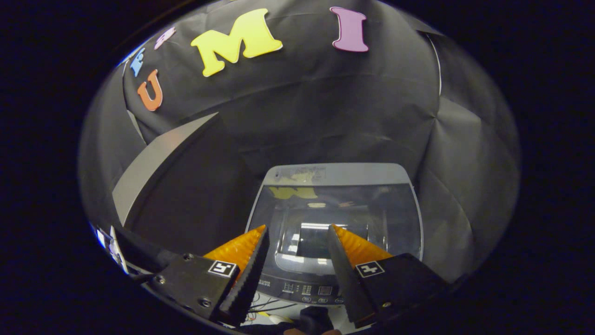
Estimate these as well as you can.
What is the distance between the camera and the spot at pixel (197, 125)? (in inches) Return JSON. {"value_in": 9.5}
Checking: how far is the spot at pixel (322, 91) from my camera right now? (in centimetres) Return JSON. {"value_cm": 52.9}
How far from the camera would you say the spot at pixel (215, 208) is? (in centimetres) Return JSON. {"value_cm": 27.3}
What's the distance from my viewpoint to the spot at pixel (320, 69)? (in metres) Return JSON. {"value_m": 0.446}
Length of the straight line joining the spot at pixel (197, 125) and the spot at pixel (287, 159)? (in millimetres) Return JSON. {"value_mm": 648}
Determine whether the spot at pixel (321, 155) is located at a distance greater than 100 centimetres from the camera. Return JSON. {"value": false}
